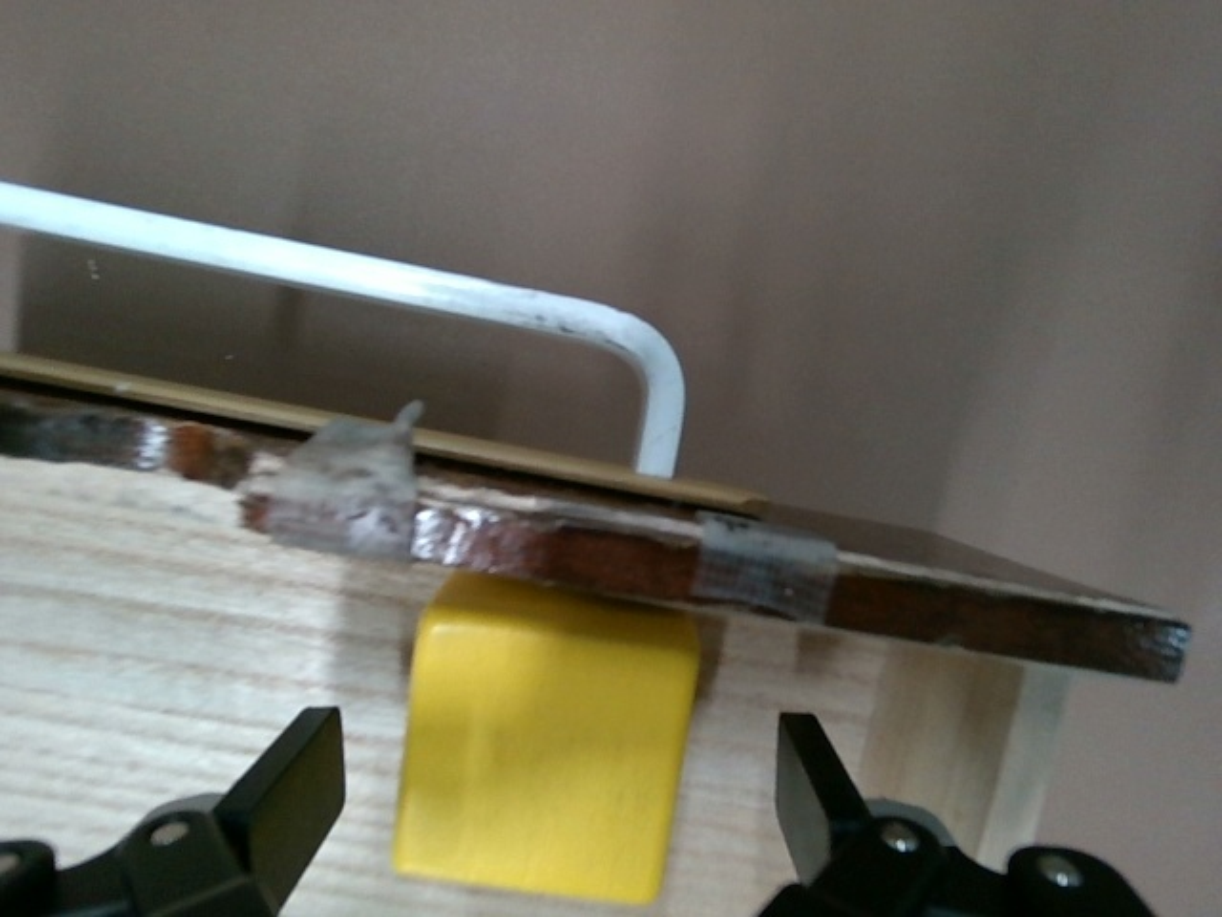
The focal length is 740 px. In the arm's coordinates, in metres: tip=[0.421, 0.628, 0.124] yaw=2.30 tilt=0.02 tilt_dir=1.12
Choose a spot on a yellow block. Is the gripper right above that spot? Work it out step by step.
Yellow block: at (554, 696)
Where the gripper would land: (567, 730)
Offset right in the image ~ 0.000 m
Offset up in the image ~ 0.023 m
Image right, in the arm's axes = (cos(yaw), sin(yaw)) = (cos(2.30), sin(2.30)) = (-0.666, 0.746)
Image up, in the arm's axes = (-sin(yaw), cos(yaw)) = (-0.746, -0.666)
Move = offset right * image right + offset up * image up = 0.000 * (-0.666, 0.746) + 0.023 * (-0.746, -0.666) = (-0.017, -0.015) m
New position = tip + move = (0.421, 0.628) + (-0.017, -0.015) = (0.404, 0.613) m
Length of the move = sqrt((-0.017)**2 + (-0.015)**2) = 0.023 m
Lined up (within 0.02 m)? 0.023 >= 0.02, so no
